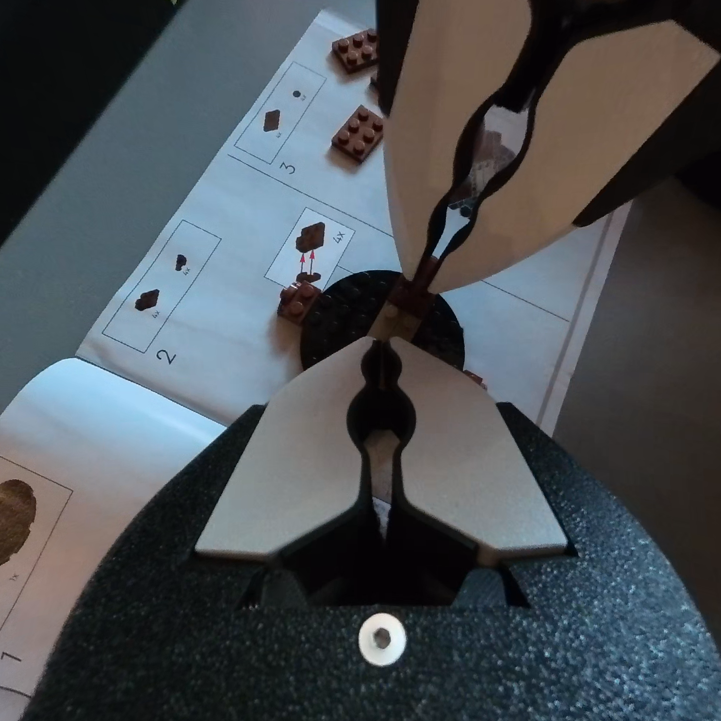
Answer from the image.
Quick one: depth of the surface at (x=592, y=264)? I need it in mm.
174 mm
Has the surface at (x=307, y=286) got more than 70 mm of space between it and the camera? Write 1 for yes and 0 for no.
1
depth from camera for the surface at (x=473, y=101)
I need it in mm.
97 mm
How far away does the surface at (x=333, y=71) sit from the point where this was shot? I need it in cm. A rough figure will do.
19 cm
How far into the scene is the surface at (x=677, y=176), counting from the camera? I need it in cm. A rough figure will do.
19 cm
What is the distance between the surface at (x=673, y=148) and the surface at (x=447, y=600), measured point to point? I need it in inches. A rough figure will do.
6 in
